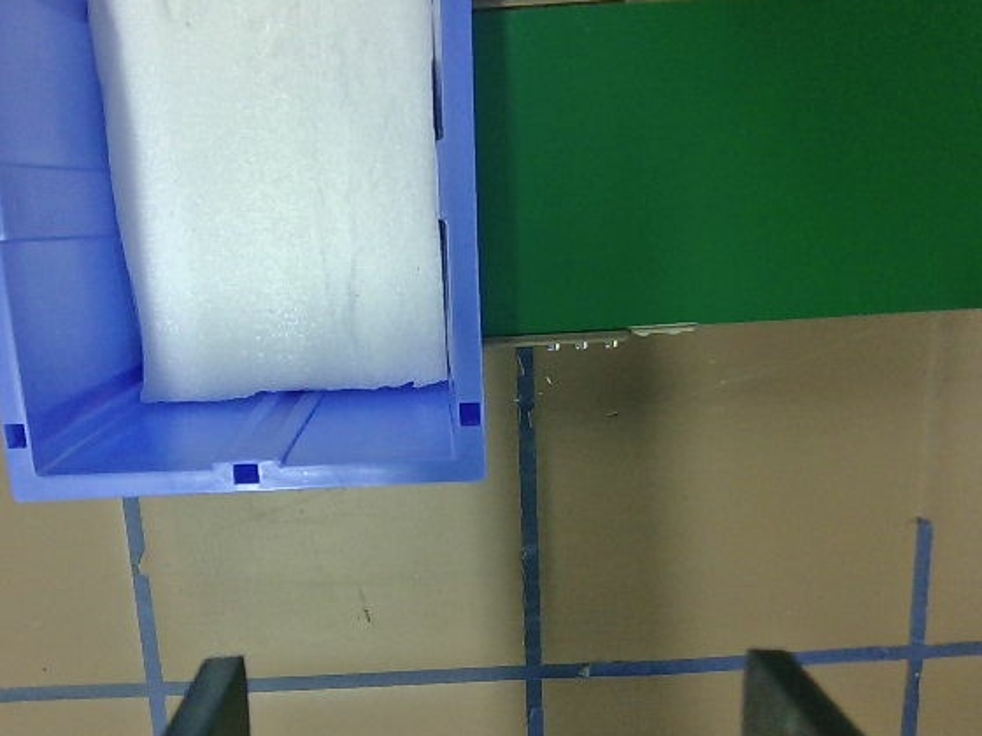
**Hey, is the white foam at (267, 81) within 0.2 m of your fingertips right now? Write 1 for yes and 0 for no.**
0

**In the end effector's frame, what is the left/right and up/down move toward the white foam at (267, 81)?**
left: 0.094 m, then up: 0.179 m

